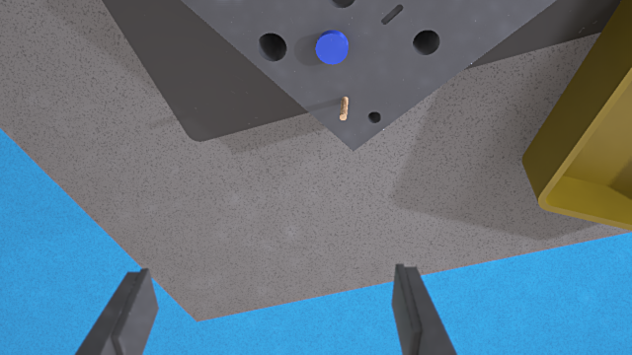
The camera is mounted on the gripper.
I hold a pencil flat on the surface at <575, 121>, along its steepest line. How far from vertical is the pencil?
0 degrees
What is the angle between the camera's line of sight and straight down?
40 degrees
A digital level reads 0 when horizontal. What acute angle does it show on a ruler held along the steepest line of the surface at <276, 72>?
0 degrees
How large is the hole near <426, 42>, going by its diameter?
0.020 meters
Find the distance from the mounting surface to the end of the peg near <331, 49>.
0.007 meters
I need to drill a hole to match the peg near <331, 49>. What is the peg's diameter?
0.024 meters
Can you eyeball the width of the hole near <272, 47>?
0.024 meters
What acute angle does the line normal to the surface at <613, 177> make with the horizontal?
90 degrees
